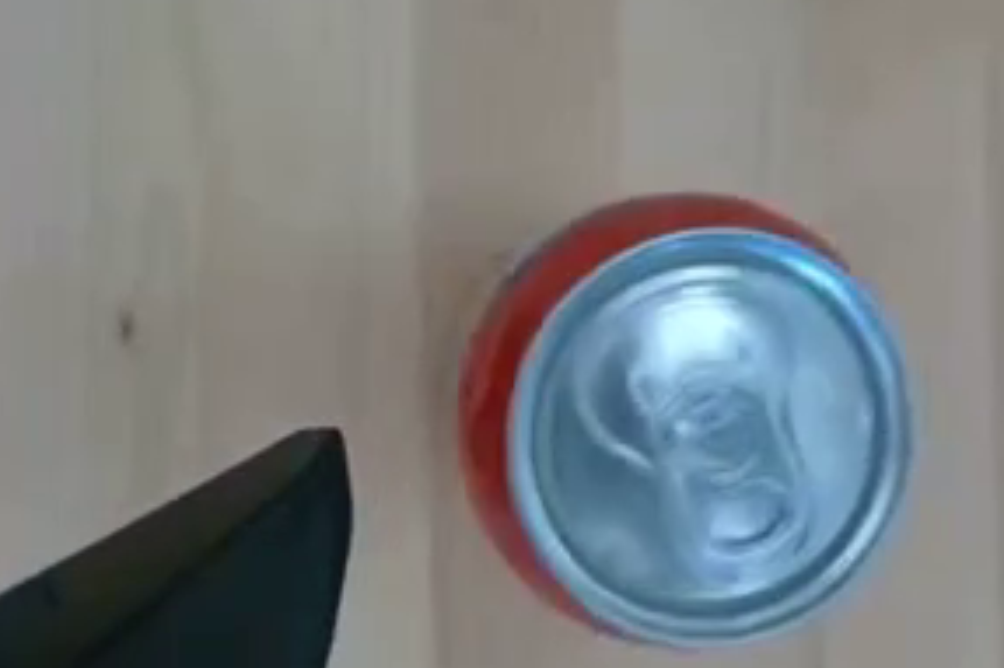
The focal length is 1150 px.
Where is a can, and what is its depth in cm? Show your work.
Pixel: (683, 410)
Endpoints: (685, 194), (685, 645)
Span in the image = 645 - 194 = 451 px
Real span ≈ 5.9 cm
Depth = focal length * real span / span in the image = 1150 * 5.9 / 451 = 15.0 cm
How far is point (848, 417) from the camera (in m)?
0.152
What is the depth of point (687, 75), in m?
0.270
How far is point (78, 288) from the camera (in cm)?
24.8
